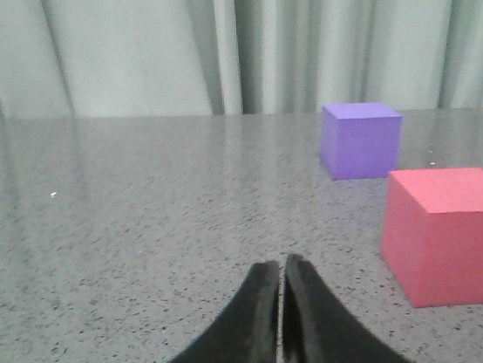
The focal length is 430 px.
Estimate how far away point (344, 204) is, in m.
0.359
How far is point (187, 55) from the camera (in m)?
0.607
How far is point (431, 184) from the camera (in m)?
0.249
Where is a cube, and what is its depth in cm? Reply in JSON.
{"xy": [456, 237], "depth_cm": 22.3}
